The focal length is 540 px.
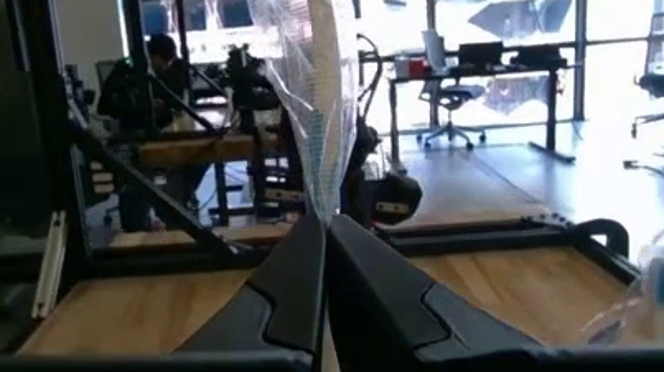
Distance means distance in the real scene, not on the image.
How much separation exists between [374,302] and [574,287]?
2.253 ft

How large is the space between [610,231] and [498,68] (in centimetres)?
342.1

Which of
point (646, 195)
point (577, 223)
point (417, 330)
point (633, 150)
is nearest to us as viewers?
point (417, 330)

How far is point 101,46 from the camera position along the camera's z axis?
133.67 inches

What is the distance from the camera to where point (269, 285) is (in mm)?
74

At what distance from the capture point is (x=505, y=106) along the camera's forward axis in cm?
448.1

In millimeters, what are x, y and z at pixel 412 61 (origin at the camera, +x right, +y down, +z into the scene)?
(616, -969, 4168)

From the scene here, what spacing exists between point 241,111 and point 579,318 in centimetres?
139.3

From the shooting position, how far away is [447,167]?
414.0 cm

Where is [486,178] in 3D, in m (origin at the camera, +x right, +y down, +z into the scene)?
(1.063, -0.059, 3.832)

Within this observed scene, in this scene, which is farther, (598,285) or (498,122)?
(498,122)

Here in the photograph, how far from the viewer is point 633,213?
3122mm

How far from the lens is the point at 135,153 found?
1733 millimetres

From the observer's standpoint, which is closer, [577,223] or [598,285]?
[598,285]

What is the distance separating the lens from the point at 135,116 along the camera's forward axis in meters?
1.98

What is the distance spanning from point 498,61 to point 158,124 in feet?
9.38

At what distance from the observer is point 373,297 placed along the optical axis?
0.07 metres

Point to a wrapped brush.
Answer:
(300, 17)
